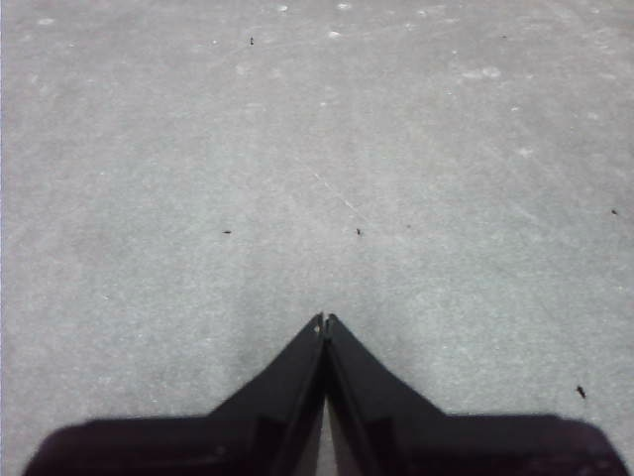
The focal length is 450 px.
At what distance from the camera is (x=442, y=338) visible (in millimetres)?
201

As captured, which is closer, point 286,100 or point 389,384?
point 389,384

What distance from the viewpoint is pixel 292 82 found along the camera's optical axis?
1.185 ft

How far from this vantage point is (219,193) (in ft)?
0.88

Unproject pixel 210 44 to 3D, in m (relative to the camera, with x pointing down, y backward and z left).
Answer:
(-0.176, -0.408, 0.103)

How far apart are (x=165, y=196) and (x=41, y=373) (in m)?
0.12

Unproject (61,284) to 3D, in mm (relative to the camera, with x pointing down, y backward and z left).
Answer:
(22, -222, 129)

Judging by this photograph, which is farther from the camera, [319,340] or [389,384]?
[319,340]

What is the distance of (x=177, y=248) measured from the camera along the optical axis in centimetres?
23.8

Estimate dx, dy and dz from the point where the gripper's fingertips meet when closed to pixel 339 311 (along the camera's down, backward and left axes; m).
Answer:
(0.007, -0.078, -0.007)

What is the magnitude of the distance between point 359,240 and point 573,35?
13.30 inches

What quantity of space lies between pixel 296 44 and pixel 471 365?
0.33 metres

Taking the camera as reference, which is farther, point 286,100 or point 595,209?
point 286,100

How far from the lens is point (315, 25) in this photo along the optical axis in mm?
438

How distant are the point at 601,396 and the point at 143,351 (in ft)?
0.63

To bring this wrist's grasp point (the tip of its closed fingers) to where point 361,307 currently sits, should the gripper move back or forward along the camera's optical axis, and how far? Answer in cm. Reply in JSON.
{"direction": "forward", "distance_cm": 7.9}

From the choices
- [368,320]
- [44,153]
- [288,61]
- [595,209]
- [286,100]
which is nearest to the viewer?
[368,320]

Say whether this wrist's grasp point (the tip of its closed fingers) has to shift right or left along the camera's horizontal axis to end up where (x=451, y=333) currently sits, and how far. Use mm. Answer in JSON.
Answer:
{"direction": "right", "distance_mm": 57}

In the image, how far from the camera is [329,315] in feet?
0.68

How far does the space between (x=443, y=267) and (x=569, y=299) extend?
0.06 meters

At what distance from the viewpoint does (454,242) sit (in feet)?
0.79

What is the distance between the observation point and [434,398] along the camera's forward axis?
7.17 inches

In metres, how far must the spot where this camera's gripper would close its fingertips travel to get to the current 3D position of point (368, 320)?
0.08

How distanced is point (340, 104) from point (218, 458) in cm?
31.4

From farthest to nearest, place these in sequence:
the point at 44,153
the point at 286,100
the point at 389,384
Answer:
the point at 286,100 → the point at 44,153 → the point at 389,384

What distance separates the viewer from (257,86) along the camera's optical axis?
1.168 ft

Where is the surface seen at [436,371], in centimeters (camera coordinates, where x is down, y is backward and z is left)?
(5.6, -19.0, -4.7)
